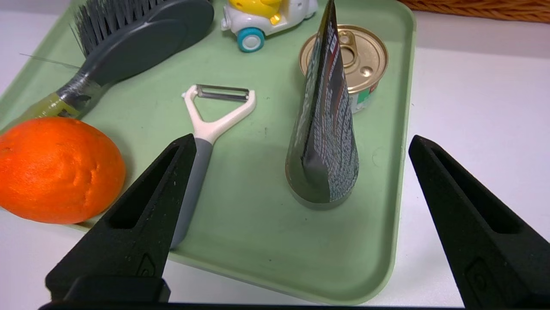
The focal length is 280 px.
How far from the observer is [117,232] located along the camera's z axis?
75mm

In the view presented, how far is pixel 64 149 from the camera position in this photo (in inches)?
6.84

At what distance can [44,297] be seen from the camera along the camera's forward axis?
0.203 m

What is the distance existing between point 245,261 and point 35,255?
169 mm

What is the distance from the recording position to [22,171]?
0.539 ft

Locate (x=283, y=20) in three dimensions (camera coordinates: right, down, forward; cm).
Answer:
(0.6, -12.6, 25.6)

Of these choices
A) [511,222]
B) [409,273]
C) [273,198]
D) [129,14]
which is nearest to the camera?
[511,222]

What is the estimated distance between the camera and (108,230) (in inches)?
2.99

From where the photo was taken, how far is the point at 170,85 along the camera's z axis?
271 mm

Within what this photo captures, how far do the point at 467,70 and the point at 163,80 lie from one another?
11.10 inches

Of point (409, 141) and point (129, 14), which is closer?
point (409, 141)

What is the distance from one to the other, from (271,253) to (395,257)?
0.085m

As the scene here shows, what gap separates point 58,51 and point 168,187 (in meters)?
0.325

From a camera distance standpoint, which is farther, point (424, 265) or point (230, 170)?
point (230, 170)

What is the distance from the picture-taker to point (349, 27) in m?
0.222

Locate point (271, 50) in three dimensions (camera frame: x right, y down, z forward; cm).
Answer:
(-0.6, -10.5, 27.3)

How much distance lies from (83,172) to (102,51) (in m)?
0.123

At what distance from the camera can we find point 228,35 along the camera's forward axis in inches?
11.26

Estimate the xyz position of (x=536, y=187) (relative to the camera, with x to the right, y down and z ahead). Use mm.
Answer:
(186, 20, 199)

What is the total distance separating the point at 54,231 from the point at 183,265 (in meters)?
0.117

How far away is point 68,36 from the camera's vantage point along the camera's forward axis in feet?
1.040

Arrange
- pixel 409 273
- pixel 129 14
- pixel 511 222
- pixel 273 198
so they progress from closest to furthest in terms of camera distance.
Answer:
pixel 511 222, pixel 409 273, pixel 273 198, pixel 129 14

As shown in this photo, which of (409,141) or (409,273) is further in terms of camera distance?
(409,141)
